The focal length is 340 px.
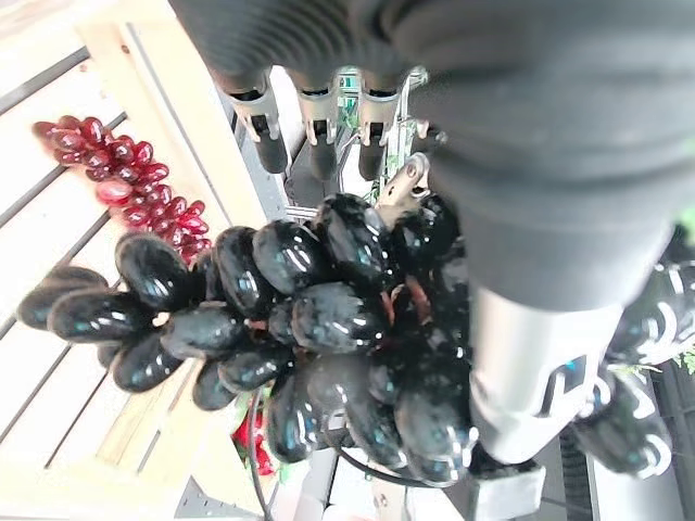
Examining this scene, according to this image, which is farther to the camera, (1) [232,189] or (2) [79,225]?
(1) [232,189]

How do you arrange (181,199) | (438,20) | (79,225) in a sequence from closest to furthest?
(438,20) < (79,225) < (181,199)

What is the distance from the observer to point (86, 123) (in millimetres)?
289

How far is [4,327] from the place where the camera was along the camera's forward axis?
0.271 metres

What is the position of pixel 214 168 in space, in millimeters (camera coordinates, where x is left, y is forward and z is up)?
(164, 399, 130)

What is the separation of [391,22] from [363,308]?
57 millimetres

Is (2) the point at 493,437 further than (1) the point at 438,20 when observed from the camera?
Yes

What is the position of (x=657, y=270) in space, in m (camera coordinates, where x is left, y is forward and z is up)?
(-0.098, 0.110, 0.003)

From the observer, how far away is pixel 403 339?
0.278 ft

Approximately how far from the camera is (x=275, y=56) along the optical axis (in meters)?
0.061

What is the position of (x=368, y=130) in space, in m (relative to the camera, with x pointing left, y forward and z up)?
(-0.005, 0.132, 0.058)

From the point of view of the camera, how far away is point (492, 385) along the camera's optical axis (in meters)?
0.060

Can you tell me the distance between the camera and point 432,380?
7.5 cm

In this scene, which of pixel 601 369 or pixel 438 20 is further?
pixel 601 369

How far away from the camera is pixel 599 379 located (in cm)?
11.3

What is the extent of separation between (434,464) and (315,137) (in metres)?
0.123

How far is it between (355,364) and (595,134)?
84 mm

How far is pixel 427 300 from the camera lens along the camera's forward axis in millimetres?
82

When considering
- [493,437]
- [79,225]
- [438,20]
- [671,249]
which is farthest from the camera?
[79,225]

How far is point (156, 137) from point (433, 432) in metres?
0.419

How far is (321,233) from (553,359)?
6.0 centimetres

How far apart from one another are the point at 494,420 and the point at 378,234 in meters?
0.047

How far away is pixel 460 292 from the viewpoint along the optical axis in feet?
0.249
